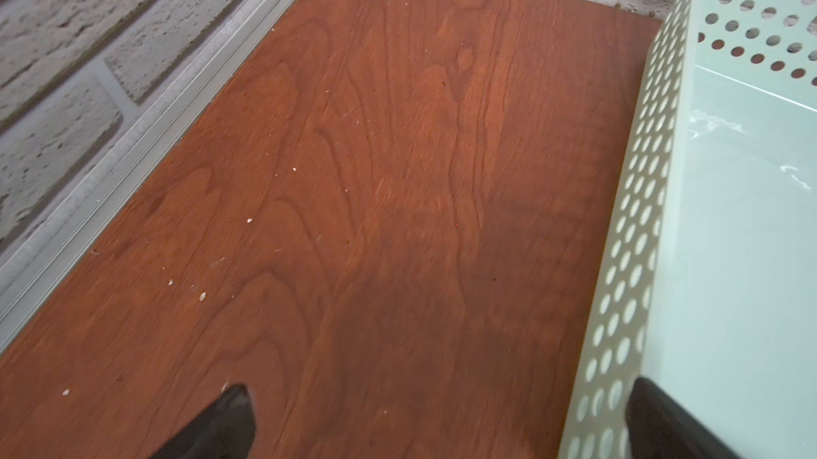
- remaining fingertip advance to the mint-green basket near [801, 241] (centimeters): 12.6
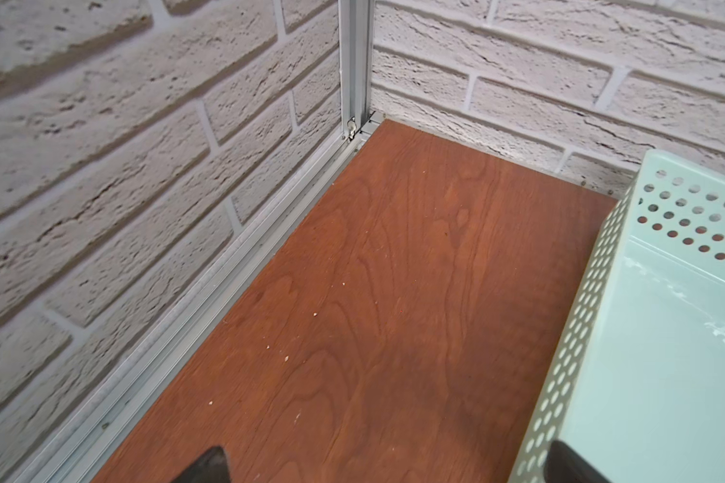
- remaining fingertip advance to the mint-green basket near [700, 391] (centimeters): 12.8
